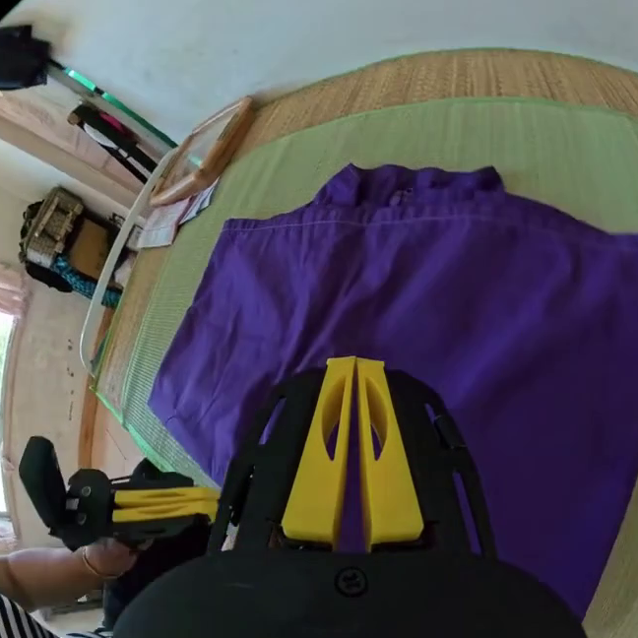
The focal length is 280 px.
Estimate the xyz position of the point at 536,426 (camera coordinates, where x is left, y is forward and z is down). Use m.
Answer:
(-0.209, 0.201, 0.097)

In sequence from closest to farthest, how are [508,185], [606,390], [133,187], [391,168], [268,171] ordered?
[606,390]
[508,185]
[391,168]
[268,171]
[133,187]

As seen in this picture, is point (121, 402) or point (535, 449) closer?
point (535, 449)

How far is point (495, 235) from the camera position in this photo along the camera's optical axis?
27.9 centimetres

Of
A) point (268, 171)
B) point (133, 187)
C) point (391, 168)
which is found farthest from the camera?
point (133, 187)

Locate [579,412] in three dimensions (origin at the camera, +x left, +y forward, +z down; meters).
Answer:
(-0.250, 0.181, 0.079)

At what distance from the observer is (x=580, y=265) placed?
0.710 ft

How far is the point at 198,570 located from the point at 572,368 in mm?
319

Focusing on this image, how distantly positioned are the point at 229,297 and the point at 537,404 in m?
0.483

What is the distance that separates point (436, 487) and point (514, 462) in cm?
22.8

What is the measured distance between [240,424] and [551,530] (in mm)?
389

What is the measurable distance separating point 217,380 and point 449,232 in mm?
392

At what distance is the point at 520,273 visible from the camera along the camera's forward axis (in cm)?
25.4

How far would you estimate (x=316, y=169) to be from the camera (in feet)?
1.795

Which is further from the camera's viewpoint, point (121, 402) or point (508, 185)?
point (121, 402)

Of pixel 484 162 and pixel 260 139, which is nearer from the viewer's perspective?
pixel 484 162

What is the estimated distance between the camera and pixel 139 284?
0.903 m

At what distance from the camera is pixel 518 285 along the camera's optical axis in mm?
252

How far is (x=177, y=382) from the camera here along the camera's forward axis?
479 mm

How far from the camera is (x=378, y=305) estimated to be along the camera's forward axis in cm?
33.7

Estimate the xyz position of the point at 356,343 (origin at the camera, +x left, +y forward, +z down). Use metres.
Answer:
(-0.045, 0.332, 0.028)

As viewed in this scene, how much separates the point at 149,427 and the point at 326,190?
600mm

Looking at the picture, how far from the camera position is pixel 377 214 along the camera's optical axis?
387 millimetres
